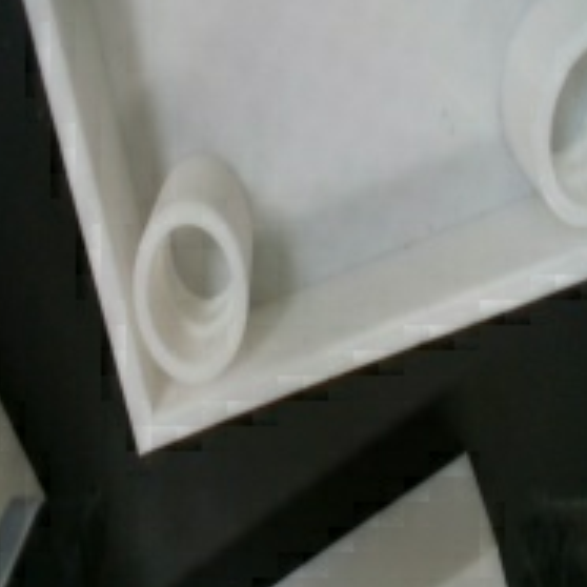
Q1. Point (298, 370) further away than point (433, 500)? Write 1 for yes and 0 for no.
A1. 0

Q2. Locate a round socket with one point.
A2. (194, 263)

